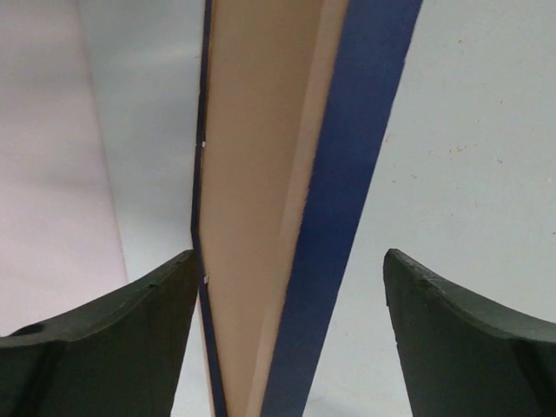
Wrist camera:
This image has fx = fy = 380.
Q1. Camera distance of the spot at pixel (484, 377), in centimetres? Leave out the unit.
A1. 6.8

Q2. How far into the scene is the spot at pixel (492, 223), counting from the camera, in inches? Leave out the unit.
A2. 10.6

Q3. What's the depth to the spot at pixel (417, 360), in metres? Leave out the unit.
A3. 0.106

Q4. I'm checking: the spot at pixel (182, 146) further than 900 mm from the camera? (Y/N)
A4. N

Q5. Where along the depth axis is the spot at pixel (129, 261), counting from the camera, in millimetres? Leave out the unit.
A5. 643

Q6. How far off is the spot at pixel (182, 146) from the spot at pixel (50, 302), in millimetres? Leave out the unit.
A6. 322

